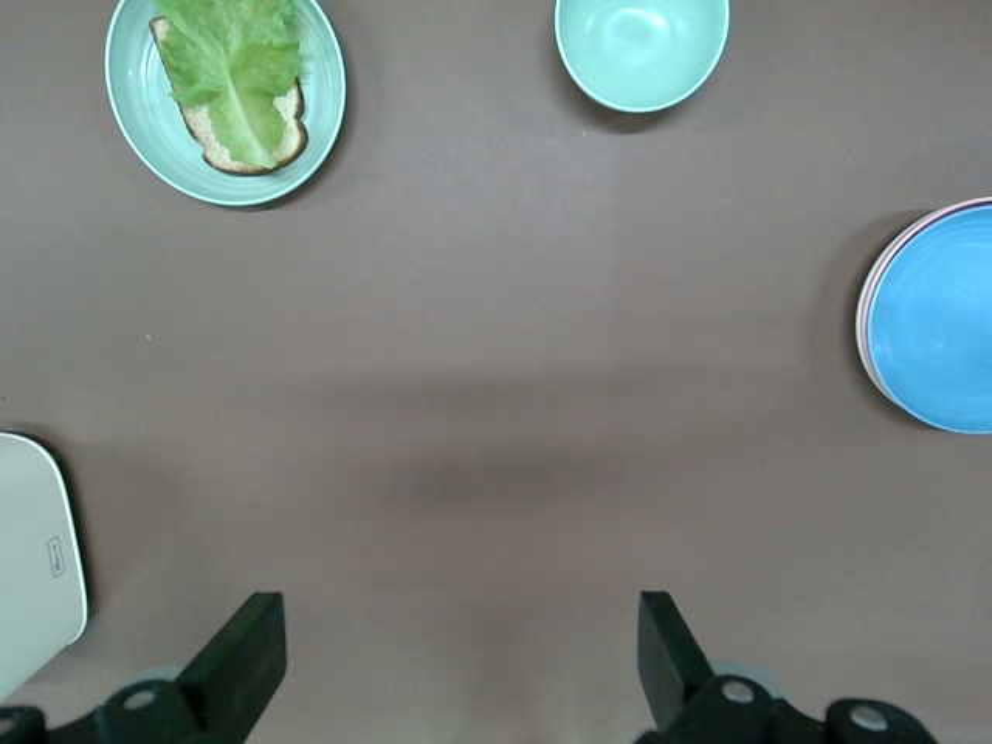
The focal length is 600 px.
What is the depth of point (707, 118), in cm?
52.0
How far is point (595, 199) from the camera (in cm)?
53.4
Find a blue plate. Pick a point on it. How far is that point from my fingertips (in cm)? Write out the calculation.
Where the fingertips would meet: pixel (463, 605), depth ≈ 16.4 cm
Blue plate: pixel (927, 329), depth ≈ 54.3 cm
Ahead = object depth - fingertip depth = 54.3 - 16.4 = 37.9 cm
Right of the fingertips ≈ 40.0 cm
Down from the fingertips ≈ -10.7 cm
Straight-line distance = √(ahead² + right² + down²) = √(37.9² + 40.0² + (-10.7)²) = 56.1 cm
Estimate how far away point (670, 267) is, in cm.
54.6
